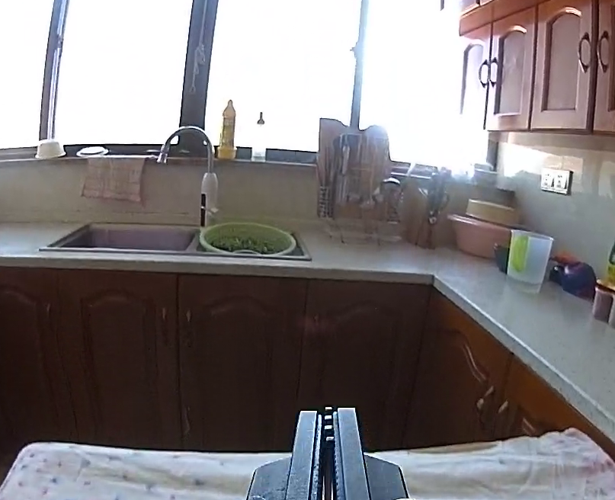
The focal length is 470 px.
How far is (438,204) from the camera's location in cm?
165.2

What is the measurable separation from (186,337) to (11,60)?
1538 millimetres

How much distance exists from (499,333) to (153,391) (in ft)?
3.148

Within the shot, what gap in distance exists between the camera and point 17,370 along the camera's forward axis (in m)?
1.210

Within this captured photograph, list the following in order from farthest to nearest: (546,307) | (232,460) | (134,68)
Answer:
(134,68) → (546,307) → (232,460)

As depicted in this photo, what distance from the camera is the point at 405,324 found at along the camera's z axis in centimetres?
132.5

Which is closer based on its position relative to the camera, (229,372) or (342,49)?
(229,372)

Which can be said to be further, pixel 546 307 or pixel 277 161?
pixel 277 161

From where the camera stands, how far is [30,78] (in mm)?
1709

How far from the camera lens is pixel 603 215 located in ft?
4.176

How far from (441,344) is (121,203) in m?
1.235

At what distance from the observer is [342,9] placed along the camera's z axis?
1830 millimetres

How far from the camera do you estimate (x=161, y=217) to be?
1699 mm

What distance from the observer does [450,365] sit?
114.1 cm

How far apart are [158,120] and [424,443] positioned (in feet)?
5.158

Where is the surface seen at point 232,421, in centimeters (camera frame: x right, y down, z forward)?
(-23.0, 51.0, 133.2)

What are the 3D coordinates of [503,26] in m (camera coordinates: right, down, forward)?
(0.662, -0.792, 1.400)

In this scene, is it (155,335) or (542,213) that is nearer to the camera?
(155,335)

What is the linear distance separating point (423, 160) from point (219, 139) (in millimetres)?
850

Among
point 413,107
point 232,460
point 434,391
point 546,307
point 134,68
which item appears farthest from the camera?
point 413,107

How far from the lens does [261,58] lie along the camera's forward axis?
1834mm

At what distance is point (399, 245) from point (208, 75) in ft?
3.376

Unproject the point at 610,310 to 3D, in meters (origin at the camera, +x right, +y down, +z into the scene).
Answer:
(0.739, 0.129, 0.970)
